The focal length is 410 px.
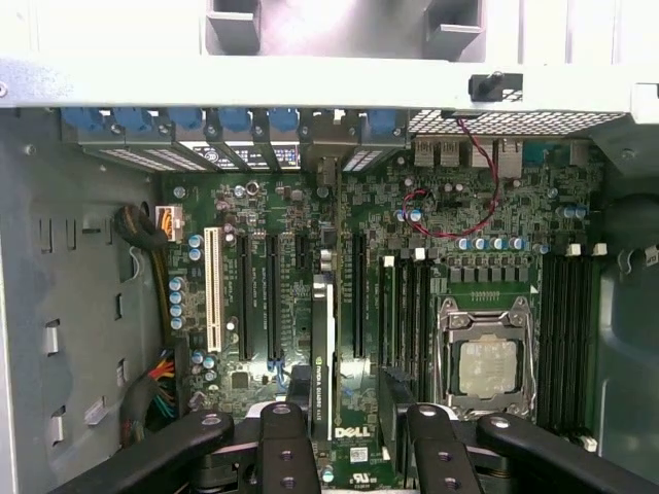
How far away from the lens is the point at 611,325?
302mm

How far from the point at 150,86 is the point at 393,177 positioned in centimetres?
19.0

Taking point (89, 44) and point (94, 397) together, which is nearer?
point (94, 397)

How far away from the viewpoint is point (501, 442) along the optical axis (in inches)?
3.63

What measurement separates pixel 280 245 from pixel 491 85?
0.183 meters

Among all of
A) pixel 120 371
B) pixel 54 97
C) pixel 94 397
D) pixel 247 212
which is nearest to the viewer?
pixel 54 97

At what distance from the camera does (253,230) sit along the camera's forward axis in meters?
0.288

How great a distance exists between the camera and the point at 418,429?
9.6cm

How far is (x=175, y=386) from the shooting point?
0.268 meters

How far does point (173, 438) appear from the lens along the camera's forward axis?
0.090m

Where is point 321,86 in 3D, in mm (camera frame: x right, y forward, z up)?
(-2, 137, 56)

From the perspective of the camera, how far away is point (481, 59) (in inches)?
12.03

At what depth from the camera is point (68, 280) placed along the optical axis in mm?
180

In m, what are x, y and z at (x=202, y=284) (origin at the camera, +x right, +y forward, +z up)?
(-0.089, 0.287, -0.023)

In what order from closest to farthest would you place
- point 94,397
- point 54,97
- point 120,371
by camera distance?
point 54,97, point 94,397, point 120,371

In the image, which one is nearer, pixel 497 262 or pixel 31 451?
pixel 31 451

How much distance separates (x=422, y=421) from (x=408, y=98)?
0.337ft

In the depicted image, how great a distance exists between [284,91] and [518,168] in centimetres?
19.3

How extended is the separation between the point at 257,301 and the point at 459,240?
0.151 m

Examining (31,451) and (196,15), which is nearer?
(31,451)

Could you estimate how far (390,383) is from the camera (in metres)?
0.131

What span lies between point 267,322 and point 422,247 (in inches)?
4.90

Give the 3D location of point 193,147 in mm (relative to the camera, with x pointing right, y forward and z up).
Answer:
(-65, 193, 50)
